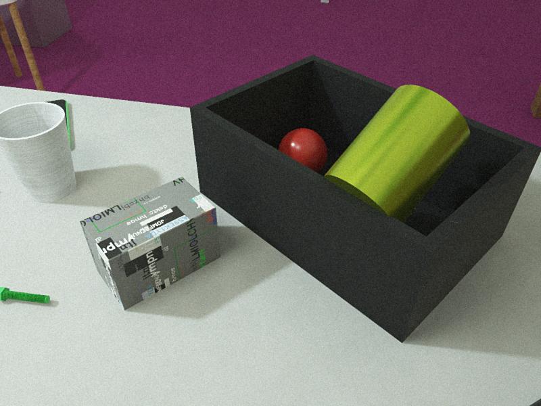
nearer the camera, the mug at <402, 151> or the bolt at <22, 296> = mug
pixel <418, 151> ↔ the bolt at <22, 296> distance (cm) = 39
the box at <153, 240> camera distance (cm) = 43
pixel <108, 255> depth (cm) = 41
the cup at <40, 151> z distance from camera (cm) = 52
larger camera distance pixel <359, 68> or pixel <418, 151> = pixel <359, 68>
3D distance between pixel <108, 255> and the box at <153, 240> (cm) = 4
